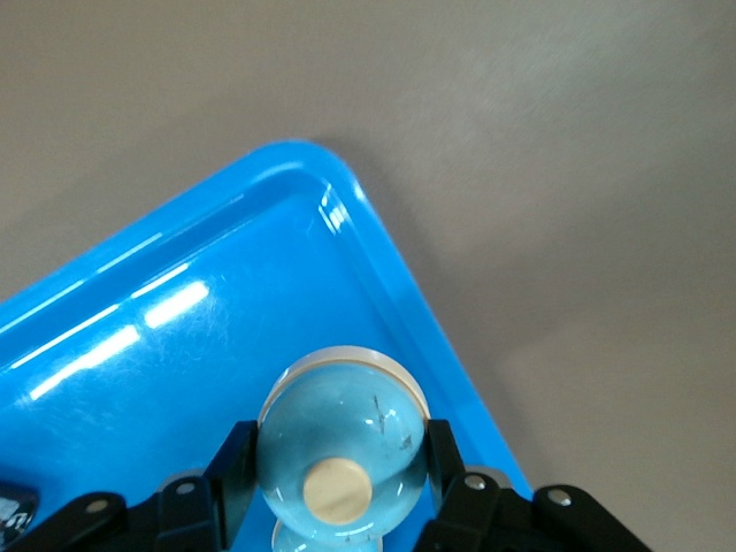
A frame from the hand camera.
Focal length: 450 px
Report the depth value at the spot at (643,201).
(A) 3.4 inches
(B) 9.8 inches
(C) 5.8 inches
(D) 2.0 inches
B
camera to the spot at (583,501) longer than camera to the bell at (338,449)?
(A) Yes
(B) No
B
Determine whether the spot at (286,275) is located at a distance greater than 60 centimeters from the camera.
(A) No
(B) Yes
A
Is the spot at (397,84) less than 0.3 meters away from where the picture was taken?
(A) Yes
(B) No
A
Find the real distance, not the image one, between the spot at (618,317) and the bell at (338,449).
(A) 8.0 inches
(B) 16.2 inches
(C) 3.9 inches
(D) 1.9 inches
A
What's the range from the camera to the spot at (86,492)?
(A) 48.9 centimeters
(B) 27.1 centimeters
B
